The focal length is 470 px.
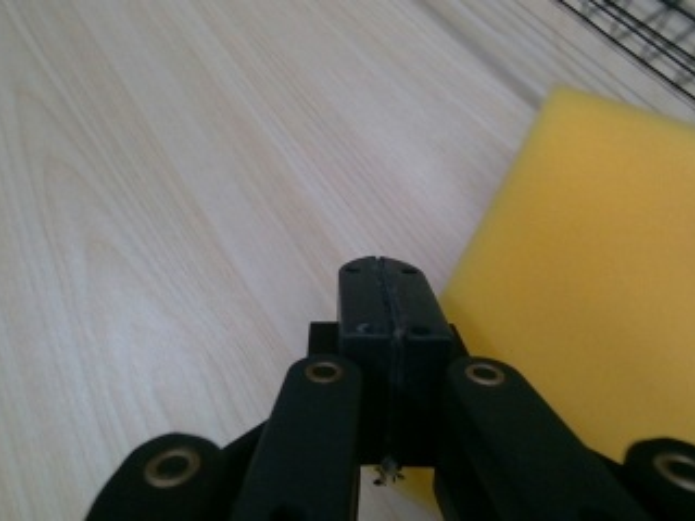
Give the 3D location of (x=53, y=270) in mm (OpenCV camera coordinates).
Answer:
(-100, 3, 156)

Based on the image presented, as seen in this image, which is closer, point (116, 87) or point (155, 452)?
point (155, 452)

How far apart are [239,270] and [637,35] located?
15.6 cm

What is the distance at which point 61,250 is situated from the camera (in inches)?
6.23

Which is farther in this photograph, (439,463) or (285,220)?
(285,220)

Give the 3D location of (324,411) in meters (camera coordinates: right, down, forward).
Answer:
(-0.003, 0.020, 0.063)

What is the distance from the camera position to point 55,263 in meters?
0.16

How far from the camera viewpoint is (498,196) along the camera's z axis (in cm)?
14.3

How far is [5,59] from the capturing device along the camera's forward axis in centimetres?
19.6

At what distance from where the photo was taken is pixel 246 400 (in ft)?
0.44

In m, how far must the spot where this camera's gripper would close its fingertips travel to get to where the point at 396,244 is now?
0.04

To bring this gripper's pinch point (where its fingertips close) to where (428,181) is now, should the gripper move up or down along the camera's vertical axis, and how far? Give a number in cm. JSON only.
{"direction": "up", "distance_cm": 3.2}

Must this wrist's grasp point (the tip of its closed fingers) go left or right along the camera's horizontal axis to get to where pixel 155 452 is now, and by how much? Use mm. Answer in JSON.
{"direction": "left", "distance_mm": 28}

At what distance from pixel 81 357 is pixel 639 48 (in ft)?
0.69

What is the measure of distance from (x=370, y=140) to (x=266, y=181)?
0.04 meters

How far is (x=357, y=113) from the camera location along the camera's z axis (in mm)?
165

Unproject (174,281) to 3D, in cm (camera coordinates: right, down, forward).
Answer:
(-5.6, 0.7, 15.0)

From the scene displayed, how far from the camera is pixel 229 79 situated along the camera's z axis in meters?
0.18

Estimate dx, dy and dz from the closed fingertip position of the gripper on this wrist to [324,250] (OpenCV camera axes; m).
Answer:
(-0.012, -0.009, 0.035)

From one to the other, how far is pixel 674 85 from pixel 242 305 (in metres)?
0.15

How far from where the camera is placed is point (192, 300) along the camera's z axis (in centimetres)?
14.7

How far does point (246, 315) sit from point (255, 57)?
4.01 inches

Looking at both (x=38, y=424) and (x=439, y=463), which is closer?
(x=439, y=463)

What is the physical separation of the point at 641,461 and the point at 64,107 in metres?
0.21

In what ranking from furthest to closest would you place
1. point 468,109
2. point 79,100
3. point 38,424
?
1. point 79,100
2. point 468,109
3. point 38,424

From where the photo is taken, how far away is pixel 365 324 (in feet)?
0.26

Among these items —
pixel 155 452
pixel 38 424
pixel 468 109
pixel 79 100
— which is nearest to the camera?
pixel 155 452
